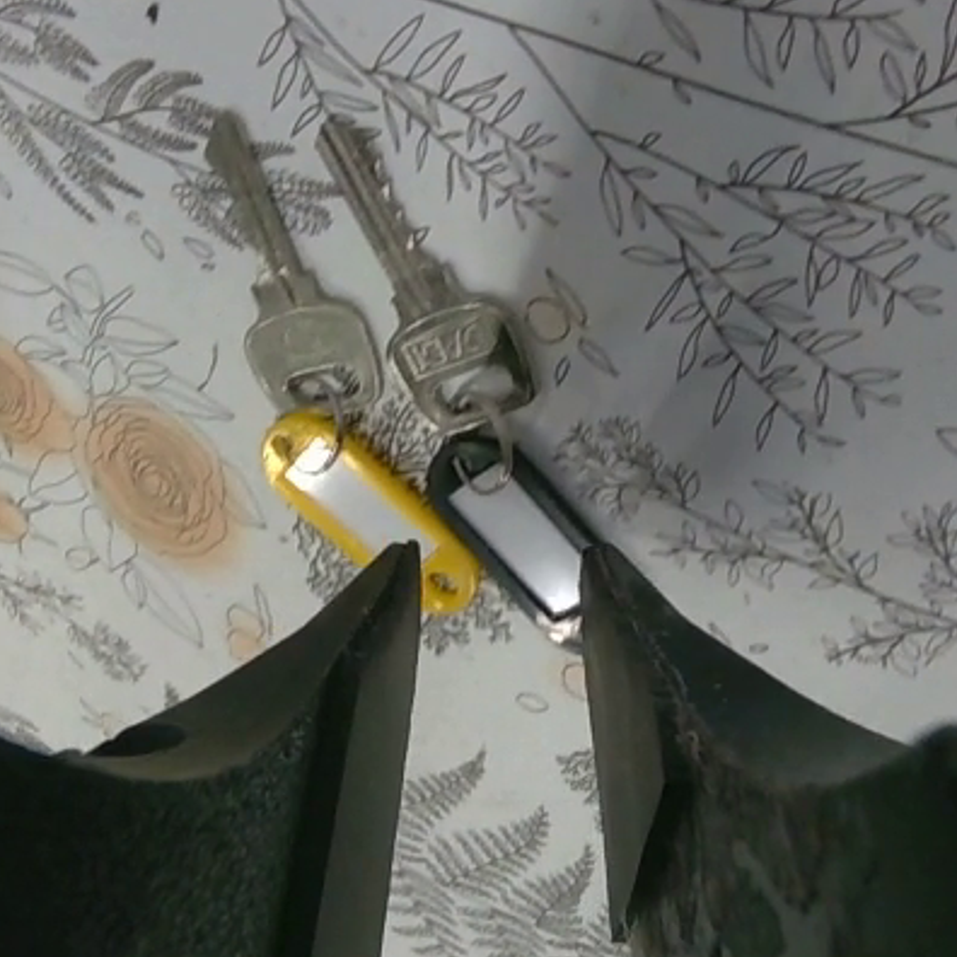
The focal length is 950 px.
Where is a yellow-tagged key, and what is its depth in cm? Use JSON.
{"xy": [349, 494], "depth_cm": 17.3}
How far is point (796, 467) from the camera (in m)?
0.142
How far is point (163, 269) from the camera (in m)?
0.171
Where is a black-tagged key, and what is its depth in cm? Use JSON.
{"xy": [523, 530], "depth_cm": 16.5}
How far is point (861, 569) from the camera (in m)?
0.145
